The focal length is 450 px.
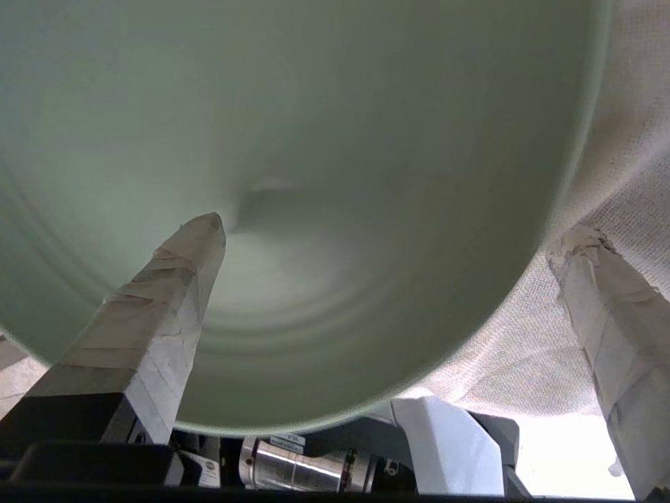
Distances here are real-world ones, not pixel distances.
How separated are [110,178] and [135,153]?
1.3 centimetres

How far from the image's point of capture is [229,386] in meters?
0.138

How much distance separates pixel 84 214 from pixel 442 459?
40.2 centimetres

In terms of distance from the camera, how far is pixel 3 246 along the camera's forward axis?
151 mm

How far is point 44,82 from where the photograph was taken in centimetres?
14.7

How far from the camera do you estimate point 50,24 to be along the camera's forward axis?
0.465 feet

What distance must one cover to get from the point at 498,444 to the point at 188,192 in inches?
15.80

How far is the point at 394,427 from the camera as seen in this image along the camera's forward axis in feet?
1.428

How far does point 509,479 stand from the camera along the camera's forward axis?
43.6 centimetres

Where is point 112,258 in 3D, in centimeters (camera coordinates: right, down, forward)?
(-7.7, 0.3, 15.8)

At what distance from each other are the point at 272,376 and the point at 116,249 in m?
0.072

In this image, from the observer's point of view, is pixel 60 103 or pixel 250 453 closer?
pixel 60 103

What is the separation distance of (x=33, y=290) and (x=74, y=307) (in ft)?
0.046

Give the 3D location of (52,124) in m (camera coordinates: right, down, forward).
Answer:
(-0.093, -0.042, 0.151)

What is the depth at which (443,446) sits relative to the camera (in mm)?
429

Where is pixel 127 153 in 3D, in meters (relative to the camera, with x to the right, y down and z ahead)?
(-0.069, -0.033, 0.152)

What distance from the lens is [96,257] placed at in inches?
6.20

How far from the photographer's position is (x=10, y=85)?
0.481 feet

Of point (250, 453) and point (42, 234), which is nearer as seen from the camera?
point (42, 234)

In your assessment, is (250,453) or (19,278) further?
(250,453)

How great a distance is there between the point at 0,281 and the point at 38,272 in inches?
0.42
